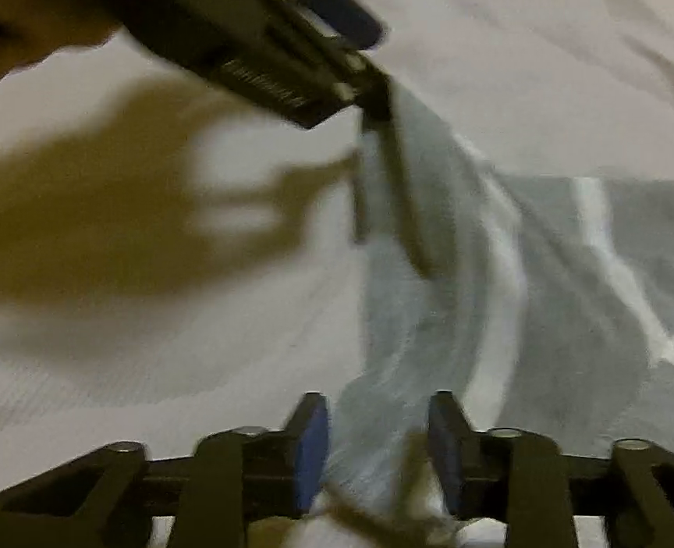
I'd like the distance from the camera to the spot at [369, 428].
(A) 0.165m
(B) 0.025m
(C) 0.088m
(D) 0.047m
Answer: A
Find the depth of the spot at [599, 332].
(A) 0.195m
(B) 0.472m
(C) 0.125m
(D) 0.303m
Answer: A
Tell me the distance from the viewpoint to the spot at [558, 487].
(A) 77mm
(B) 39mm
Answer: A
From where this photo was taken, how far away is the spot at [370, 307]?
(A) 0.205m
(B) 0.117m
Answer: A
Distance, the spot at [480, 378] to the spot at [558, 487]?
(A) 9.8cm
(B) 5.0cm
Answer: A
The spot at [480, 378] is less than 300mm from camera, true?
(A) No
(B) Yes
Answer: B
